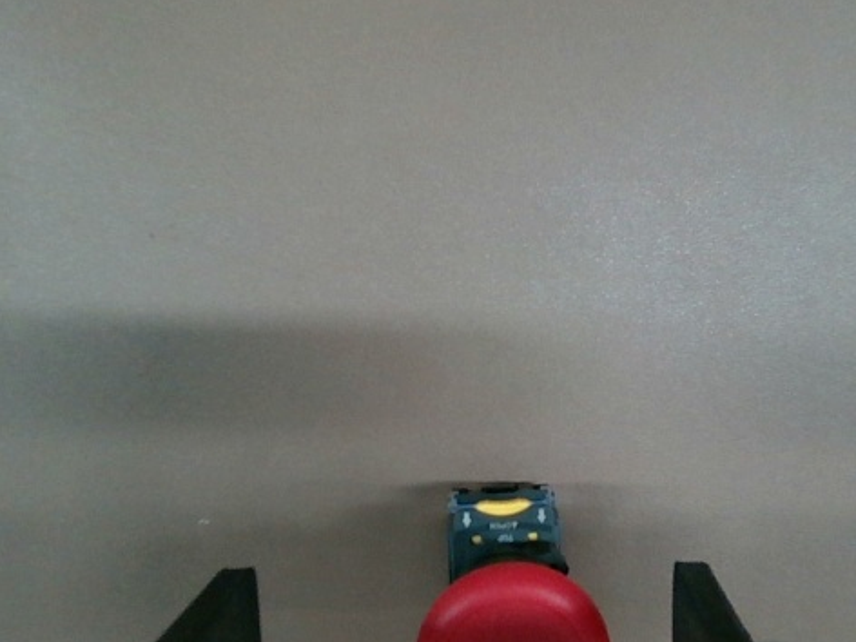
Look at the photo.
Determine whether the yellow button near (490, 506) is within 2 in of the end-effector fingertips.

yes

